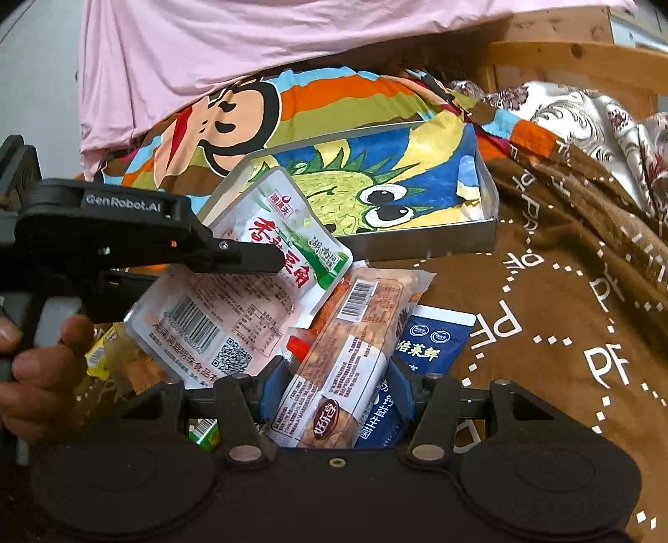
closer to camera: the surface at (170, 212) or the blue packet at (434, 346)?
surface at (170, 212)

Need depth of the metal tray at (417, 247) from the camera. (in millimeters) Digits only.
240

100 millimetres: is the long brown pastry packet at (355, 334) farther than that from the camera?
Yes.

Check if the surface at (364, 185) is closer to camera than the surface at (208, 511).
No.

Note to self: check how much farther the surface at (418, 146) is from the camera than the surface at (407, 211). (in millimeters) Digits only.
87

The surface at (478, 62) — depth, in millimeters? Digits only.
535

